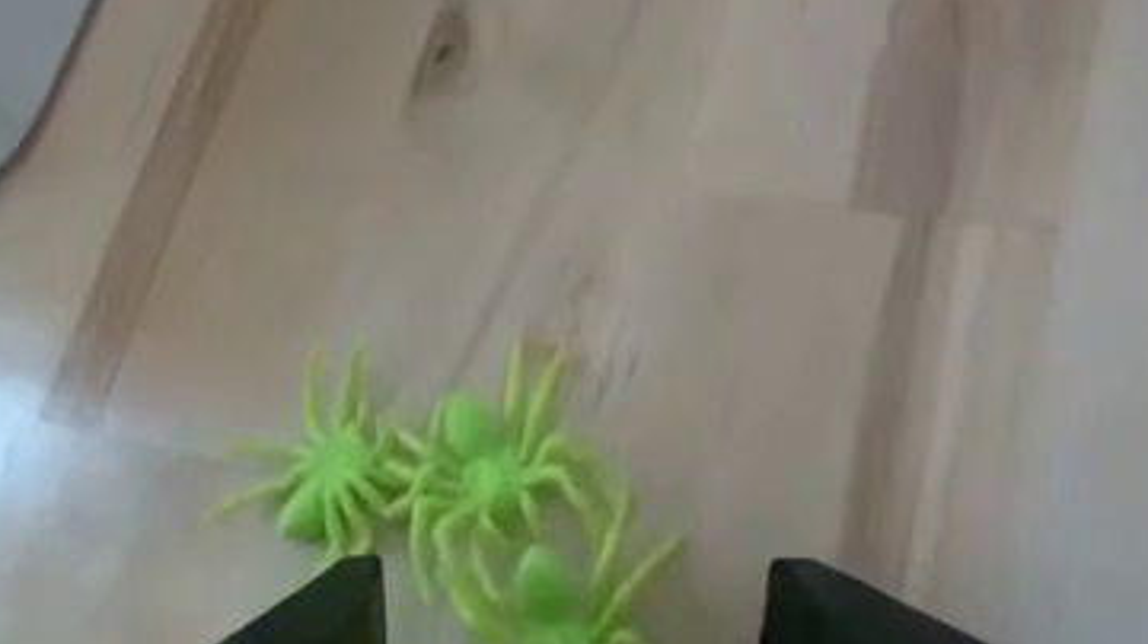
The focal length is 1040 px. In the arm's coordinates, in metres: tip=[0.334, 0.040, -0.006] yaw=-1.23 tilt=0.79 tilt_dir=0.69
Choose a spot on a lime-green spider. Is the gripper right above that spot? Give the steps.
Lime-green spider: pixel (333, 483)
Spot straight below the gripper: (583, 604)
Error right in the image ≈ -0.029 m
Error up in the image ≈ 0.016 m
Image right, in the arm's axes = (cos(yaw), sin(yaw)) = (cos(-1.23), sin(-1.23)) = (0.334, -0.942)
Image up, in the arm's axes = (-sin(yaw), cos(yaw)) = (0.942, 0.334)
Move = error right × image right + error up × image up = -0.029 × (0.334, -0.942) + 0.016 × (0.942, 0.334) = (0.005, 0.033) m
New position = tip + move = (0.334, 0.040) + (0.005, 0.033) = (0.339, 0.073) m
Distance to move = √(0.005² + 0.033²) = 0.033 m
Lined up (within 0.02 m)? 0.033 ≥ 0.02, so no
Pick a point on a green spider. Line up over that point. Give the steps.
Green spider: pixel (495, 460)
Spot straight below the gripper: (583, 604)
Error right in the image ≈ -0.009 m
Error up in the image ≈ 0.016 m
Image right, in the arm's axes = (cos(yaw), sin(yaw)) = (cos(-1.23), sin(-1.23)) = (0.334, -0.942)
Image up, in the arm's axes = (-sin(yaw), cos(yaw)) = (0.942, 0.334)
Move = error right × image right + error up × image up = -0.009 × (0.334, -0.942) + 0.016 × (0.942, 0.334) = (0.012, 0.014) m
New position = tip + move = (0.334, 0.040) + (0.012, 0.014) = (0.346, 0.054) m
Distance to move = √(0.012² + 0.014²) = 0.018 m
Already lined up (within 0.02 m)? 0.018 < 0.02, so yes
